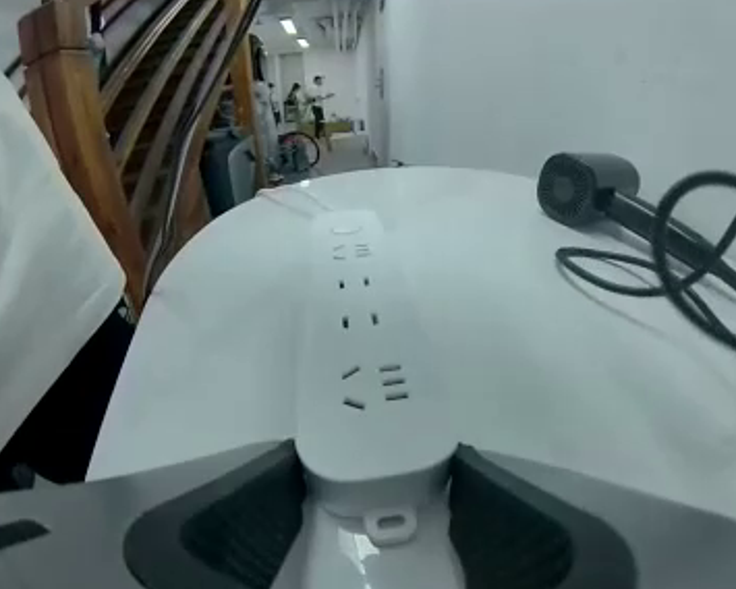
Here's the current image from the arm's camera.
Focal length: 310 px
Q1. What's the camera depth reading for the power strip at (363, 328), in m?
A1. approximately 0.117 m

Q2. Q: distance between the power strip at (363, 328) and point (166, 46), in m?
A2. approximately 2.021 m

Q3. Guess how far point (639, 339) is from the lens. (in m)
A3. approximately 0.150 m

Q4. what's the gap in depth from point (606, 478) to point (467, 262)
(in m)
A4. approximately 0.140 m

